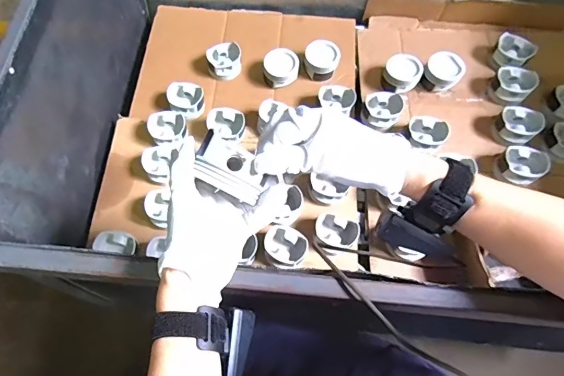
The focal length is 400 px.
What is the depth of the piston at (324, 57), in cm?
90.1
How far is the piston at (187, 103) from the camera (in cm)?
88.1
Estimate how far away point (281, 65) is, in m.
0.869
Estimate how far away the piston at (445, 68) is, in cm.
87.5
